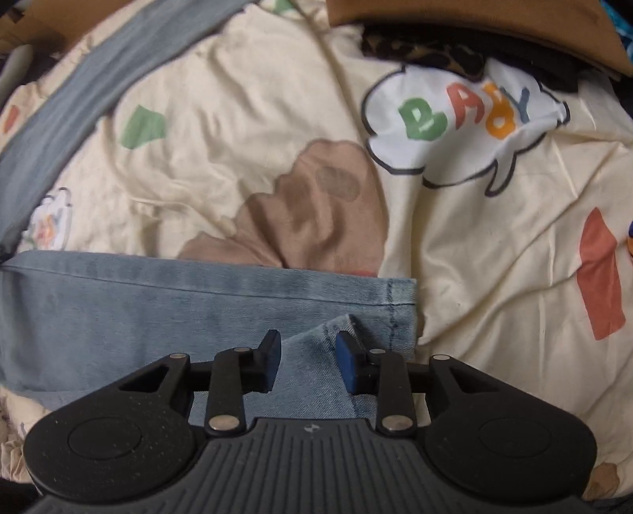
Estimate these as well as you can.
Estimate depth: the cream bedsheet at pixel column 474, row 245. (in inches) 8.7 in
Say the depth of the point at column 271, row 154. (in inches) 9.4 in
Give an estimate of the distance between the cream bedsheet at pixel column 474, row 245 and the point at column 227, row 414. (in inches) 9.0 in
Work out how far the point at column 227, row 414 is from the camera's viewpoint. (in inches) 2.5 in
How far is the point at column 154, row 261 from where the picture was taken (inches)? 9.4 in
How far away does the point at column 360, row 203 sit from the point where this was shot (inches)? 9.0 in
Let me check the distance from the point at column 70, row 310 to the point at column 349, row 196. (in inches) 13.2 in
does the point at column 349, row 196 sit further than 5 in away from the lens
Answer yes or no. yes
